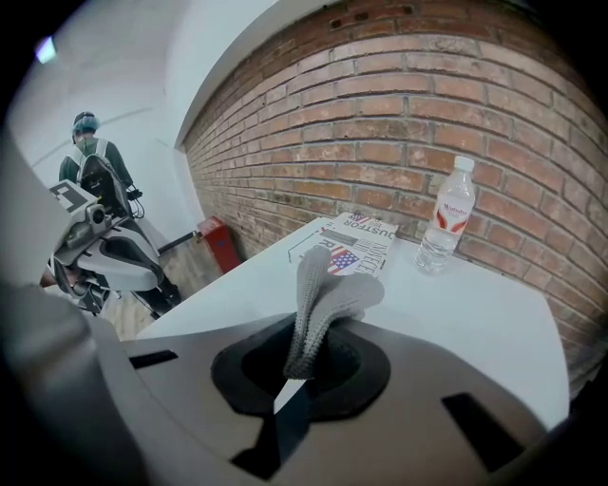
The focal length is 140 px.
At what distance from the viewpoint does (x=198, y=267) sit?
4.858 ft

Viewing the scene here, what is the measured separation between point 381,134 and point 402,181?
12.7cm

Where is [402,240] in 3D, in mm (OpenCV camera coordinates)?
(267, -5, 352)

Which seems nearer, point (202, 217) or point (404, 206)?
point (404, 206)

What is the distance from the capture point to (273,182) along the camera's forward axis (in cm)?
60.7

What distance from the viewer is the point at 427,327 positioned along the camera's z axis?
0.16 meters

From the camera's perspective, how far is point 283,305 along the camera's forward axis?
0.23 metres

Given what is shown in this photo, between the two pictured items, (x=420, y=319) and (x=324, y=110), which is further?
(x=324, y=110)

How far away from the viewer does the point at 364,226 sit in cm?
35.8

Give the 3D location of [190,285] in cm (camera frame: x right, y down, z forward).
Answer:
(-120.9, 45.3, 124.6)

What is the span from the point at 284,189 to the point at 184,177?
214.2 centimetres

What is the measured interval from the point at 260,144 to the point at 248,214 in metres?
0.48

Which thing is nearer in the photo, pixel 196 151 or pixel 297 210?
pixel 297 210

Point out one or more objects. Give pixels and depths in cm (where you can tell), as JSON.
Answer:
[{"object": "cloth", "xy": [323, 302], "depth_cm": 9.4}, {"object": "person", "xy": [89, 162]}]

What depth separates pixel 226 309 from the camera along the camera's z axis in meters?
0.22

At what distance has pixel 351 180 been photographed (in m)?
0.39

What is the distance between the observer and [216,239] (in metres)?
1.07

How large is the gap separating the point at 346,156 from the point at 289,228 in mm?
414
